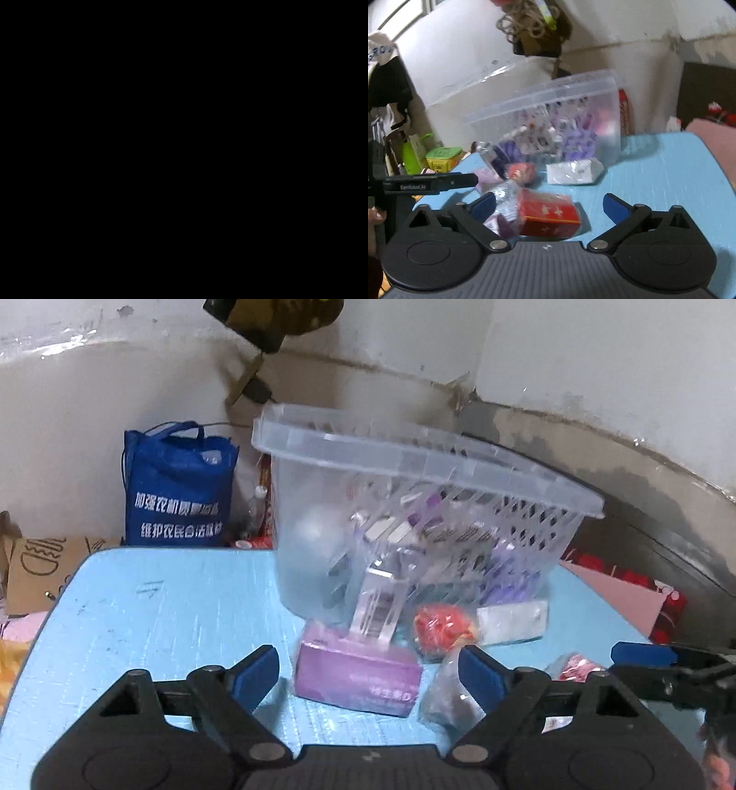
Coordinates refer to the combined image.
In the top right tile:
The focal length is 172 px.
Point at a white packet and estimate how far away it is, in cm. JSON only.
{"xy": [572, 172], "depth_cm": 22.6}
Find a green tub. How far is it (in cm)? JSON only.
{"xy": [443, 158], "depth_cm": 95.1}
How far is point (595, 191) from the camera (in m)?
0.210
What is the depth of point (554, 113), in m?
0.216
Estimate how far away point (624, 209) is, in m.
0.092
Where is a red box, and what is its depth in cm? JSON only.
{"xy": [549, 214], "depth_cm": 12.5}
